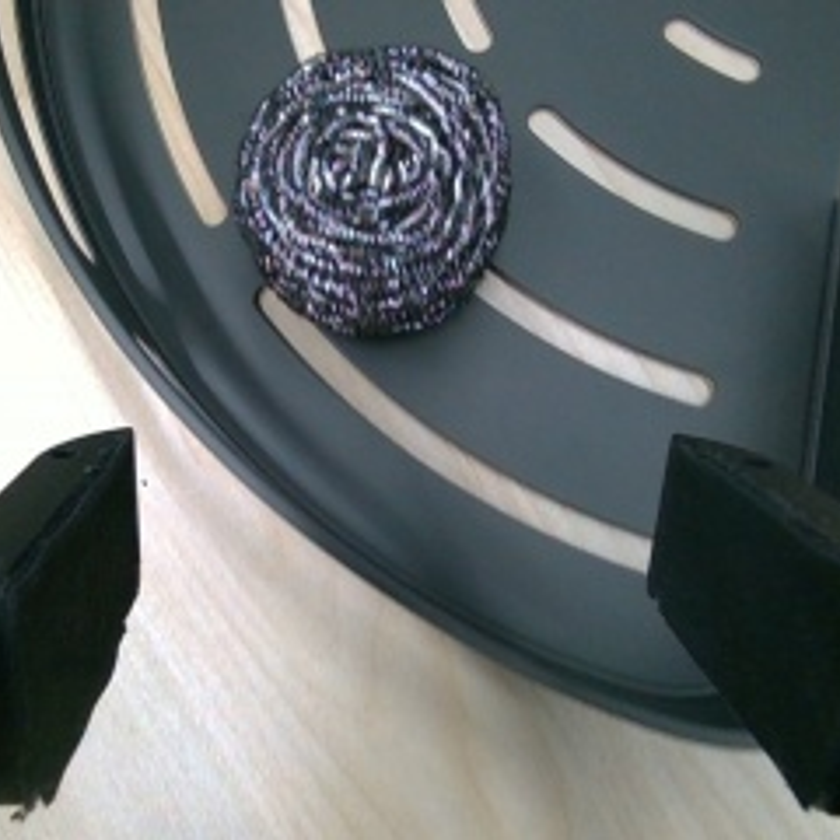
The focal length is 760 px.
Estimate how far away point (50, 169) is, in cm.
19.9
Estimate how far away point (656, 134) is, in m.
0.19
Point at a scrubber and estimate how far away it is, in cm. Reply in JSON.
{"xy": [376, 187], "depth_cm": 14.8}
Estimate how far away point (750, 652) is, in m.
0.08
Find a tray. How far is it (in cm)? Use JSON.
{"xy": [631, 278], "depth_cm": 18.1}
